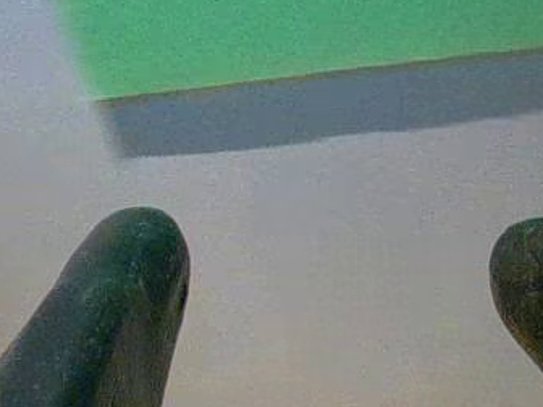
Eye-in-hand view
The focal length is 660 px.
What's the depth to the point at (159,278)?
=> Approximately 8.7cm.
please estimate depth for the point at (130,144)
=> Approximately 52.9cm.
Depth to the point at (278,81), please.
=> Approximately 47.2cm.
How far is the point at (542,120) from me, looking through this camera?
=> Approximately 44.9cm.
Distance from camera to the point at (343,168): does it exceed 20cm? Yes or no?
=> Yes.
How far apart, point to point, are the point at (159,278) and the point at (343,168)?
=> Approximately 42.3cm.
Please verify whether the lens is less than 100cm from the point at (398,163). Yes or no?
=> Yes.
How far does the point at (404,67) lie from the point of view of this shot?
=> Approximately 44.6cm.
